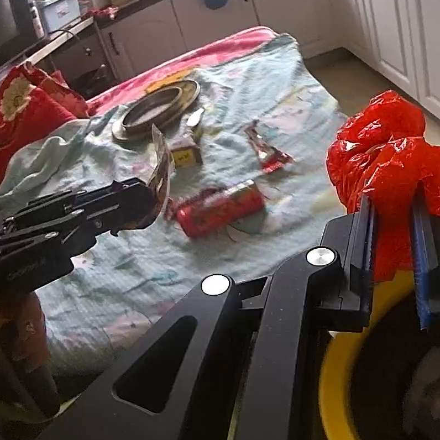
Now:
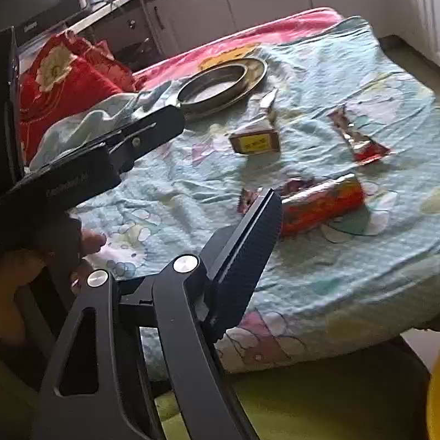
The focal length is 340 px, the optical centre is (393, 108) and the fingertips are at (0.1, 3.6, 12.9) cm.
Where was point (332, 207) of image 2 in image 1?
[234, 210]
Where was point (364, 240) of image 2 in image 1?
[260, 238]
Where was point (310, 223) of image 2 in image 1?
[218, 225]
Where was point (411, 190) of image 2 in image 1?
[306, 193]
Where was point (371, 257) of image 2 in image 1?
[264, 253]
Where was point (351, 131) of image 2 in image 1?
[259, 143]
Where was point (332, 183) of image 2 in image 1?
[235, 190]
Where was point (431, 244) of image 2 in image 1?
[314, 240]
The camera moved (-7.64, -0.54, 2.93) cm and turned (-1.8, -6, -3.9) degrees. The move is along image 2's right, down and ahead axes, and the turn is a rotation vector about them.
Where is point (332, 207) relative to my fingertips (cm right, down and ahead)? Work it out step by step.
Match in image 1: (234, 210)
Lens distortion: too large to triangulate
Estimated depth ≈ 28.4 cm
Right of the camera ≈ -5.3 cm
Down from the camera ≈ 8.6 cm
Offset = (right, down, depth) - fingertips = (-5.3, 8.6, 28.4) - (0.1, 3.6, 12.9) = (-5.4, 5.0, 15.5) cm
Between the fingers? no
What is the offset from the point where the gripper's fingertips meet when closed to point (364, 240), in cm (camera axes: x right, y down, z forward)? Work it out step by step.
Match in image 1: (260, 238)
Lens distortion: too large to triangulate
Estimated depth ≈ 26.8 cm
Right of the camera ≈ -2.4 cm
Down from the camera ≈ 11.0 cm
Offset = (right, down, depth) - fingertips = (-2.4, 11.0, 26.8) - (0.1, 3.6, 12.9) = (-2.5, 7.4, 13.9) cm
Between the fingers? no
